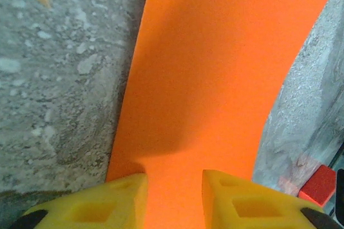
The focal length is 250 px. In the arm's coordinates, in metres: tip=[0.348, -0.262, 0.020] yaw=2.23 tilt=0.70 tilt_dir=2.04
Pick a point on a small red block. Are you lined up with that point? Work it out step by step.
Small red block: at (318, 185)
Where the gripper would land, going straight down: (162, 175)
Error right in the picture ≈ 0.253 m
Error up in the picture ≈ -0.214 m
Picture right, in the arm's axes = (cos(yaw), sin(yaw)) = (cos(2.23), sin(2.23)) = (-0.612, 0.790)
Picture up, in the arm's axes = (-sin(yaw), cos(yaw)) = (-0.790, -0.612)
Move = error right · picture right + error up · picture up = 0.253 · (-0.612, 0.790) + (-0.214) · (-0.790, -0.612) = (0.014, 0.331) m
New position = tip + move = (0.348, -0.262) + (0.014, 0.331) = (0.362, 0.069) m
Distance to move = √(0.014² + 0.331²) = 0.331 m
Lined up (within 0.02 m)? 0.331 ≥ 0.02, so no
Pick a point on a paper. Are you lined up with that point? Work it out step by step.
Paper: at (216, 63)
Where the gripper would land, going straight down: (162, 175)
Error right in the picture ≈ 0.023 m
Error up in the picture ≈ 0.041 m
Picture right, in the arm's axes = (cos(yaw), sin(yaw)) = (cos(2.23), sin(2.23)) = (-0.612, 0.790)
Picture up, in the arm's axes = (-sin(yaw), cos(yaw)) = (-0.790, -0.612)
Move = error right · picture right + error up · picture up = 0.023 · (-0.612, 0.790) + 0.041 · (-0.790, -0.612) = (-0.046, -0.007) m
New position = tip + move = (0.348, -0.262) + (-0.046, -0.007) = (0.302, -0.269) m
Distance to move = √((-0.046)² + (-0.007)²) = 0.047 m
Lined up (within 0.02 m)? 0.047 ≥ 0.02, so no
